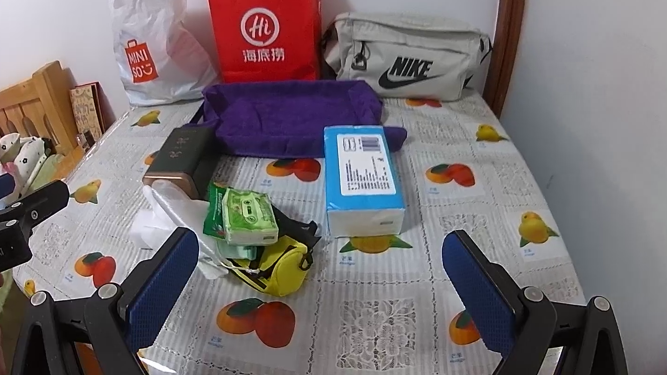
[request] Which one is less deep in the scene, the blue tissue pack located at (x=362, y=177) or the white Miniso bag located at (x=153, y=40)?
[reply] The blue tissue pack
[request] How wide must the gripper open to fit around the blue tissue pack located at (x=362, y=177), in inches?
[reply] 3.5in
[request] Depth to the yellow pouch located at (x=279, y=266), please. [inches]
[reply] 10.6in
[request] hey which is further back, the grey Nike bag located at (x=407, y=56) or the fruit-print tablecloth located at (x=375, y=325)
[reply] The grey Nike bag
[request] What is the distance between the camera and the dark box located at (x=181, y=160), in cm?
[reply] 36.7cm
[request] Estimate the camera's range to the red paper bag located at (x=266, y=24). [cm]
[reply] 55.6cm
